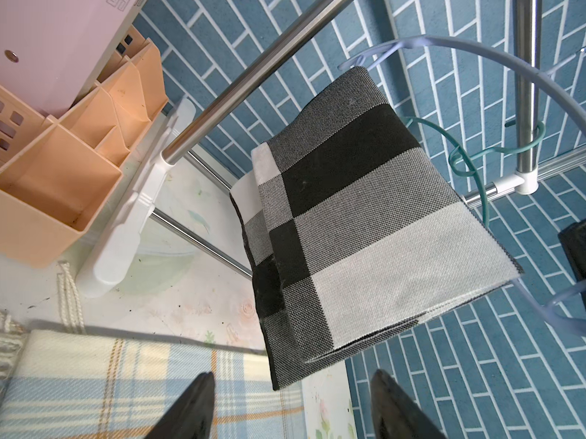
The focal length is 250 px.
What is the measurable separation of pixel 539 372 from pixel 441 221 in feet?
1.922

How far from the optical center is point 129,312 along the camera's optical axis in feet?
0.978

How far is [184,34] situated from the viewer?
1.382 feet

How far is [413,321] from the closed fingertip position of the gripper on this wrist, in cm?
17.4

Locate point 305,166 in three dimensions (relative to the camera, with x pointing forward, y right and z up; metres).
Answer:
(0.312, 0.016, 0.060)

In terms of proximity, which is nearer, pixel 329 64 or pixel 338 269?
pixel 338 269

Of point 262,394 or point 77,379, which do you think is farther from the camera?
point 262,394

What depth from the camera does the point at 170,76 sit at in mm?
468

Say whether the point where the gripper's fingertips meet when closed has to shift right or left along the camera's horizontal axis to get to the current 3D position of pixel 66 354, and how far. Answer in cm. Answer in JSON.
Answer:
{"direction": "left", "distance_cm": 21.1}

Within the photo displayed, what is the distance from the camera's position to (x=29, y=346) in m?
0.207

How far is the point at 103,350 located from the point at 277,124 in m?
0.483

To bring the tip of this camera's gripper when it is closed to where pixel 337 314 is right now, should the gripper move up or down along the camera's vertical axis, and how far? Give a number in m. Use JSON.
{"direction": "down", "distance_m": 0.033}

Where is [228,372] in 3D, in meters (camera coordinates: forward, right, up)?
(0.363, -0.098, -0.219)

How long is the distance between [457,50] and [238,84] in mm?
433

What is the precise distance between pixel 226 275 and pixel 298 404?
28.1 centimetres

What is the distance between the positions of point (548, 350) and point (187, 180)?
0.843 metres

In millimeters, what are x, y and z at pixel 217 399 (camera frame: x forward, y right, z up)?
(333, -107, -238)

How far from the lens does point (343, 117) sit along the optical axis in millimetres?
305

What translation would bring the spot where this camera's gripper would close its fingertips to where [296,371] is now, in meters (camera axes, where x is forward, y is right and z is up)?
(0.147, 0.004, -0.087)

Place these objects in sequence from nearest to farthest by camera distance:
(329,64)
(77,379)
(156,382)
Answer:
(77,379)
(156,382)
(329,64)

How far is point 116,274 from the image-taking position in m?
0.268

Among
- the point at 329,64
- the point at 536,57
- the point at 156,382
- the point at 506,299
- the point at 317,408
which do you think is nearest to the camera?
the point at 156,382

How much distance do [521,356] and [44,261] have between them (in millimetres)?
871

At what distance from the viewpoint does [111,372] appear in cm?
24.3

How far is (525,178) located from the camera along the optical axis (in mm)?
408

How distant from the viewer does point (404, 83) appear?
520 mm
